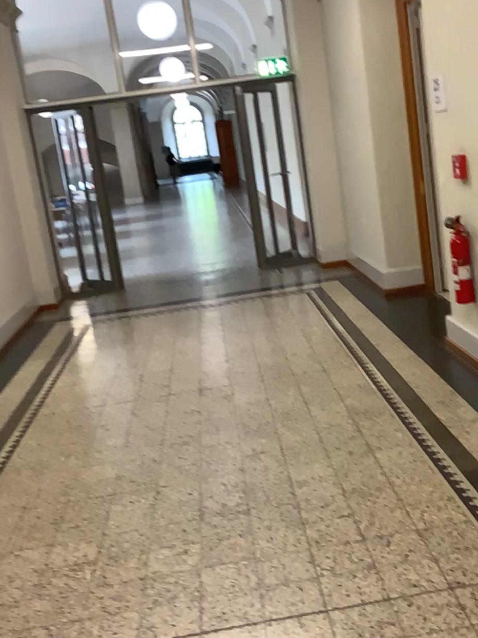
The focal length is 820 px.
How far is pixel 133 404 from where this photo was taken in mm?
4993

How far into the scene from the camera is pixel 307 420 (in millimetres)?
4356

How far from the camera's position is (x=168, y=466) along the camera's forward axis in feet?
13.1

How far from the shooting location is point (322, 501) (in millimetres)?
3373

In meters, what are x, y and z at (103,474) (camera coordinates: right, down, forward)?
(-0.65, 0.75, 4.02)

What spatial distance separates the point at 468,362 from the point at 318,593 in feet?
7.99

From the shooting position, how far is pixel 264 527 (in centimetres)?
322

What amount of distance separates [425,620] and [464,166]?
2.73 metres

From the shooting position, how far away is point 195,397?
16.3 ft

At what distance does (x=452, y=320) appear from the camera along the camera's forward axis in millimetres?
4912

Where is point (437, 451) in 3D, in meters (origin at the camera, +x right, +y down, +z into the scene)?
(0.90, 0.60, 3.70)

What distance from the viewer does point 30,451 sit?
447 cm

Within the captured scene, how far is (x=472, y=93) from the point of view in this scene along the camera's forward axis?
4.16 metres

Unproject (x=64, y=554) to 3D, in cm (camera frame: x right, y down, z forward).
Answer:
(-68, 91, 325)
